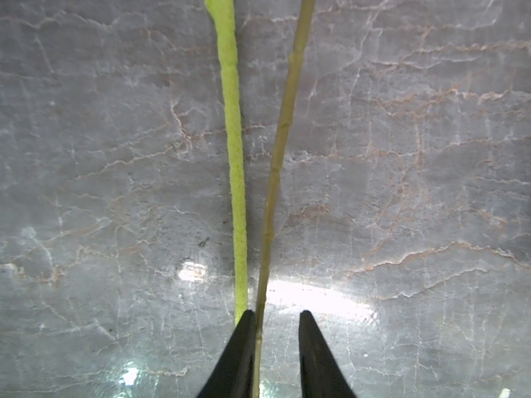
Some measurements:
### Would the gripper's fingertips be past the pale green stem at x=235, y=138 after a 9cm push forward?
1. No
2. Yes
2.

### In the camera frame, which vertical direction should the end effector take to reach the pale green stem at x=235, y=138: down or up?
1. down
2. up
2.

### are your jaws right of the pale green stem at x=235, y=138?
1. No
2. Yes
2.

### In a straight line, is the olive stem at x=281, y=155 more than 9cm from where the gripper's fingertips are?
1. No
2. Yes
1.

